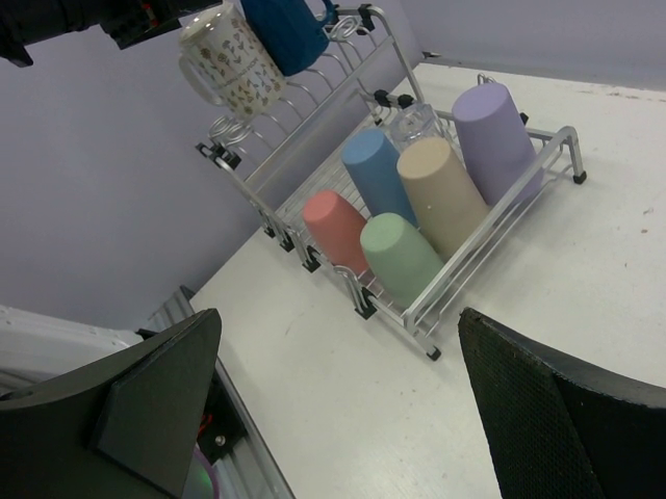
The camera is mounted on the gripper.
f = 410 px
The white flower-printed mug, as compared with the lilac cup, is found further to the left in the image.
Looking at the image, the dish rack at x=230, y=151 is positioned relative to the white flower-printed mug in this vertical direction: down.
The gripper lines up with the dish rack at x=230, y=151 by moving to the left.
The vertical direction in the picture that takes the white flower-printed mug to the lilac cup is down.
